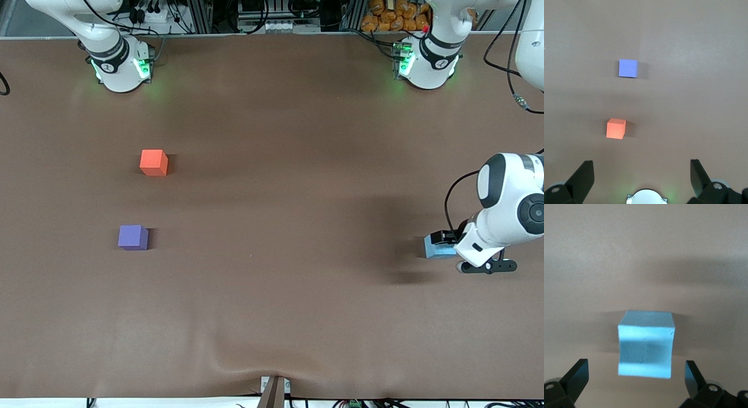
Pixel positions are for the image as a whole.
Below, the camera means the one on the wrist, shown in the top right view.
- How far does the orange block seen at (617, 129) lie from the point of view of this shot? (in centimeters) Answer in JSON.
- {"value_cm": 63.6}
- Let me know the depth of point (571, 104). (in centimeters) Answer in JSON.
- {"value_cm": 69.0}
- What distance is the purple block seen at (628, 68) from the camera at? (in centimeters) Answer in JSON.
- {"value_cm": 58.8}
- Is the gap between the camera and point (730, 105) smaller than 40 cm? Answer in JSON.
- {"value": false}
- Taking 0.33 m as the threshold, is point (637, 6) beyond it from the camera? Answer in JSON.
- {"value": true}
